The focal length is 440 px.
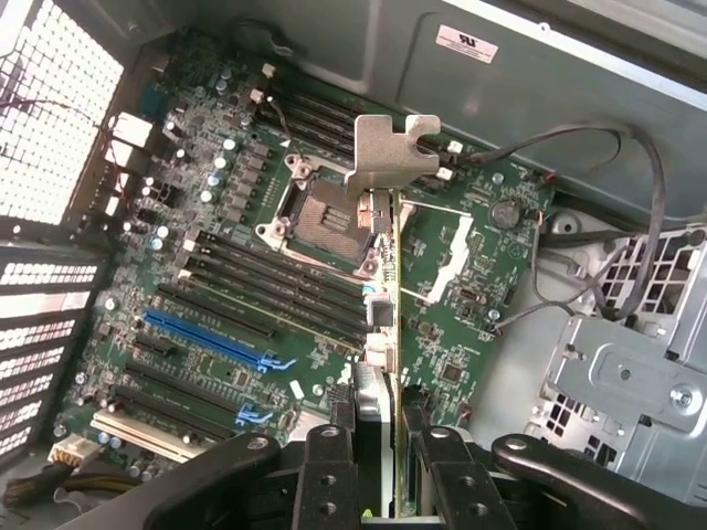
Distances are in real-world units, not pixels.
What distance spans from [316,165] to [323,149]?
13mm

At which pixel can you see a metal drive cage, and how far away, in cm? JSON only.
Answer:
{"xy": [631, 375], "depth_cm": 24.2}

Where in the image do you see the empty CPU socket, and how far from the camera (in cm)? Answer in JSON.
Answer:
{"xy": [322, 215], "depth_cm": 31.8}

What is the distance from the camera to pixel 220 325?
316 millimetres

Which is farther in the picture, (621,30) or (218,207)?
(218,207)

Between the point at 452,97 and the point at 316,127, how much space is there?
0.330ft

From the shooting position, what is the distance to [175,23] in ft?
0.894

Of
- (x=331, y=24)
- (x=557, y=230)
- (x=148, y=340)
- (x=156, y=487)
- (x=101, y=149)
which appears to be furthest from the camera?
(x=557, y=230)

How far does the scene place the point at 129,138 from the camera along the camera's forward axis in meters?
0.291

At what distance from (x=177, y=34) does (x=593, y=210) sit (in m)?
0.334

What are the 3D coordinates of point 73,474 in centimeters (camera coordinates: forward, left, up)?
(28.6, 18.6, -13.6)

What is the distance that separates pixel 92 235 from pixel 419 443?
29.0 centimetres

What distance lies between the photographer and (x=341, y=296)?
12.52 inches

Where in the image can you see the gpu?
(384, 276)

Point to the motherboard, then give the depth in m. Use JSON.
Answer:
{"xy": [211, 265], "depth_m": 0.314}

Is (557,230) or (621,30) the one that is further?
(557,230)

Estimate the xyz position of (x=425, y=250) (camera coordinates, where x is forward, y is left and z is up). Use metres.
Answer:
(0.322, -0.054, 0.015)

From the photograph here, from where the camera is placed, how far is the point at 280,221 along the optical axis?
31.6 centimetres

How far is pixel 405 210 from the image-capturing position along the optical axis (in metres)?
0.310

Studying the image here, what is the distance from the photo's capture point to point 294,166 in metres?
0.319

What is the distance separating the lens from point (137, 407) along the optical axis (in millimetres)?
316
